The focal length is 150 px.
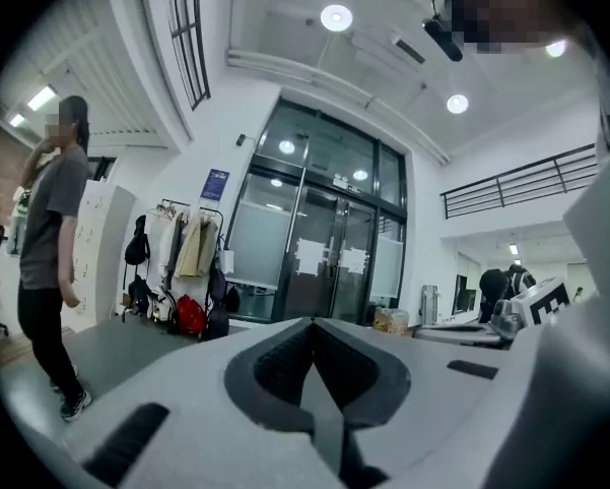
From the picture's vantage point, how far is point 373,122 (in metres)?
2.956

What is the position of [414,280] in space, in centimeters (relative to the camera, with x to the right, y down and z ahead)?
(238.9, 78.8, 286.8)

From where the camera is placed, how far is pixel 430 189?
131.04 inches

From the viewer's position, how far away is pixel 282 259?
2.476m

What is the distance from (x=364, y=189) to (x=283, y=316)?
3.014 metres

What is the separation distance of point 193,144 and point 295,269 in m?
2.671

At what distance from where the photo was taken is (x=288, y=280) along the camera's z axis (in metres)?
2.467

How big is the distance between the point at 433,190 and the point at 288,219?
4106mm

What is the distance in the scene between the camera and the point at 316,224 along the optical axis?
8.811ft

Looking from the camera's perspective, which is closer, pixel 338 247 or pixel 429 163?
pixel 338 247

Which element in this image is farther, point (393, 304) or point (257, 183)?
point (393, 304)

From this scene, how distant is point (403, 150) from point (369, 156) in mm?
1235

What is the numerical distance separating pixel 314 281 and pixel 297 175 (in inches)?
73.99

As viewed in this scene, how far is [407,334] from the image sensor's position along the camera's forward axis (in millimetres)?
2580

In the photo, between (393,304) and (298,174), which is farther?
(393,304)

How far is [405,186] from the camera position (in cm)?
340.9

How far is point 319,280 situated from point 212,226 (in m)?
1.845

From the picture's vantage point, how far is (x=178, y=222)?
4.820 feet

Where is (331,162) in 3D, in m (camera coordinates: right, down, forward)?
(0.538, -1.713, 2.927)

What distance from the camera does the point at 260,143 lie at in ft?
8.170

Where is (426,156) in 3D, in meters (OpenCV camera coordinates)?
(3.646, -2.672, 3.458)
